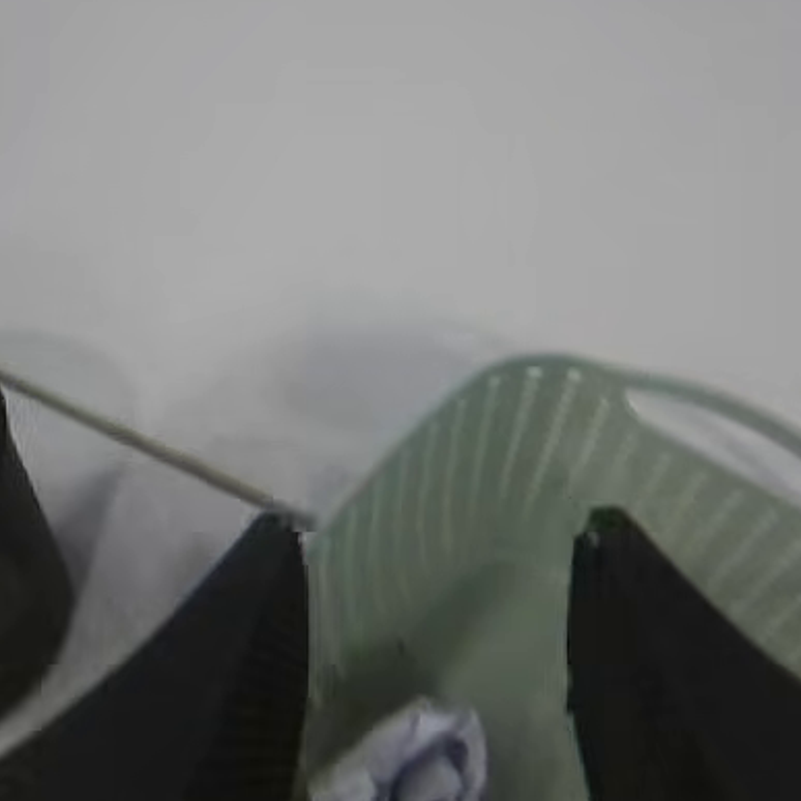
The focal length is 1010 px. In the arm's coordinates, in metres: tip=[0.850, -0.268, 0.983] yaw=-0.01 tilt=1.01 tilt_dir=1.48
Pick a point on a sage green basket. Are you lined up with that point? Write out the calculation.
Sage green basket: pixel (441, 568)
Going straight down, the gripper lands at: (346, 773)
Offset right in the picture ≈ 0.031 m
Offset up in the picture ≈ 0.067 m
Picture right, in the arm's axes = (cos(yaw), sin(yaw)) = (cos(-0.01), sin(-0.01)) = (1.000, -0.010)
Picture up, in the arm's axes = (-sin(yaw), cos(yaw)) = (0.010, 1.000)
Move = offset right · picture right + offset up · picture up = 0.031 · (1.000, -0.010) + 0.067 · (0.010, 1.000) = (0.032, 0.067) m
Goal = tip + move = (0.850, -0.268) + (0.032, 0.067) = (0.882, -0.201) m
Length of the move = √(0.032² + 0.067²) = 0.074 m
Lined up (within 0.02 m)? 0.074 ≥ 0.02, so no
